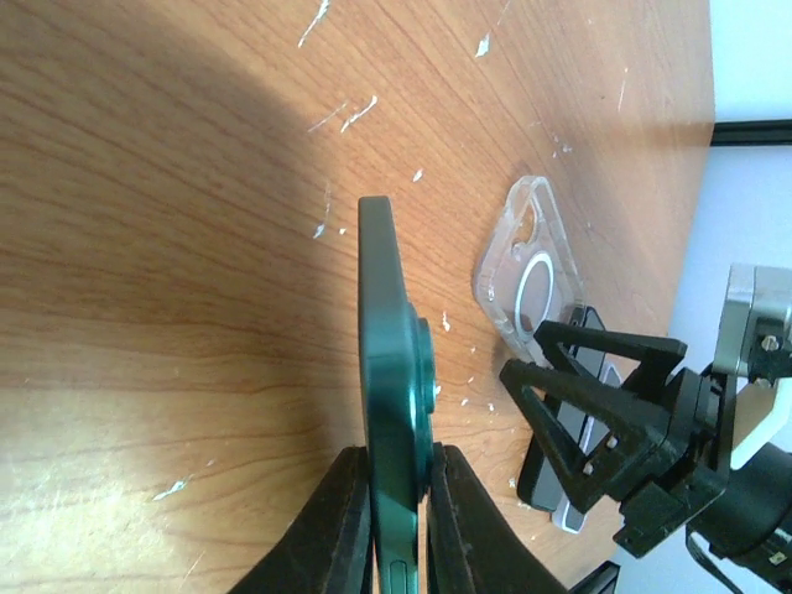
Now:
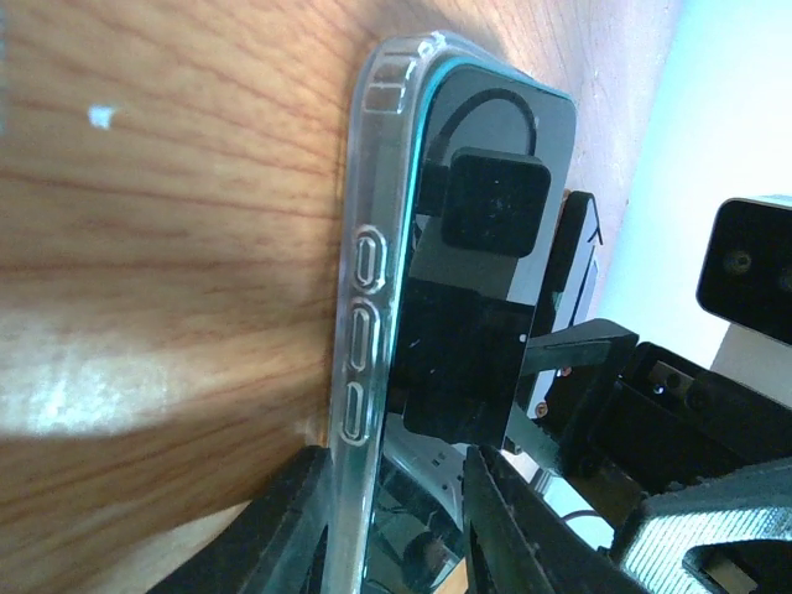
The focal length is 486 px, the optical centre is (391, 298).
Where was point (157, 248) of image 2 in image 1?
[347, 273]
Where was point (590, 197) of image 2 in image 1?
[591, 310]
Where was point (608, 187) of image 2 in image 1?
[629, 313]
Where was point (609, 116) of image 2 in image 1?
[614, 255]
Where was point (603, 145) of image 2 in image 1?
[612, 276]
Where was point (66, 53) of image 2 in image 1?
[339, 215]
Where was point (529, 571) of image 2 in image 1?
on the gripper
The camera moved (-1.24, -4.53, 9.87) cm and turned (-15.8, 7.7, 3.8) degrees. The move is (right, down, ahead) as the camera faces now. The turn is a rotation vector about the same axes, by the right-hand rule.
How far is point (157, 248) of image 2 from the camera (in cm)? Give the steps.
Same point in image 1: (347, 273)
Lens distortion: small
With the camera's turn undone = (347, 273) rotated by (15.8, -7.7, -3.8) degrees = (269, 136)
Parallax in x = 269 − 157 = 112 px
Pixels from centre = 269 − 391 = -122 px
Depth = (focal length × move right − pixels from centre × move ahead) ÷ parallax = (486 × (-1.24) − (-122) × 9.87) ÷ 112 = (-602.64 − (-1204.14)) ÷ 112 = 601.5 ÷ 112 = 5.4 cm
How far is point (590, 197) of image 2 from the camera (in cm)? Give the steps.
Same point in image 1: (591, 310)
Lens distortion: small
With the camera's turn undone = (591, 310) rotated by (15.8, -7.7, -3.8) degrees = (519, 165)
Parallax in x = 519 − 590 = -71 px
Pixels from centre = 519 − 391 = 128 px
Depth = (focal length × move right − pixels from centre × move ahead) ÷ parallax = (486 × (-1.24) − 128 × 9.87) ÷ (-71) = (-602.64 − 1263.36) ÷ (-71) = -1866 ÷ (-71) = 26.3 cm
